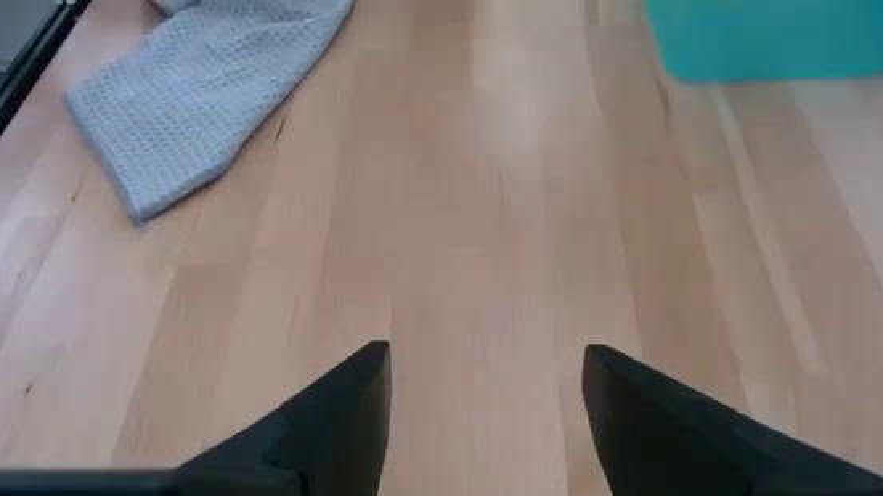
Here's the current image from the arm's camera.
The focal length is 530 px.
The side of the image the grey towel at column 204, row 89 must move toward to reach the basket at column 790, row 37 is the right.
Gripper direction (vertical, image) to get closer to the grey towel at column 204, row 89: up.
